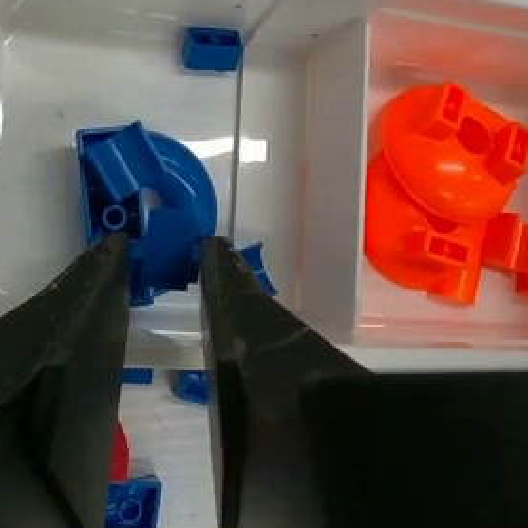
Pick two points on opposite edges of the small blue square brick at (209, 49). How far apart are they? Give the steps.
True size ≈ 1.7 cm
Endpoints: (183, 49), (242, 49)
Apparent size = 242 − 183 = 59 px
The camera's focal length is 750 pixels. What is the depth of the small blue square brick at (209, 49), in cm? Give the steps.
Distance from the camera = focal length × true size ÷ apparent size = 750 × 1.7 ÷ 59 = 21.6 cm
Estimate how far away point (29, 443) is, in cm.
7.5
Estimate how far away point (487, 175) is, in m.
0.220
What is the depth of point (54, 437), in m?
0.087
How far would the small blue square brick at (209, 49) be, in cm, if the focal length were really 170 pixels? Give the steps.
Distance from the camera = focal length × true size ÷ apparent size = 170 × 1.7 ÷ 59 = 4.9 cm
